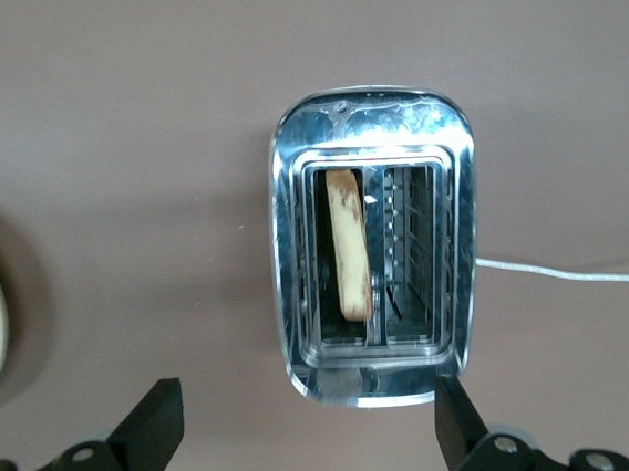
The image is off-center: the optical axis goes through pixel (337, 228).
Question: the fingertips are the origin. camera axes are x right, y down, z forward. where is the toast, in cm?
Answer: (1.9, -4.9, 13.1)

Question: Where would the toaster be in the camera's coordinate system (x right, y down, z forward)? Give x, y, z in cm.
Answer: (2.2, -7.3, 30.3)

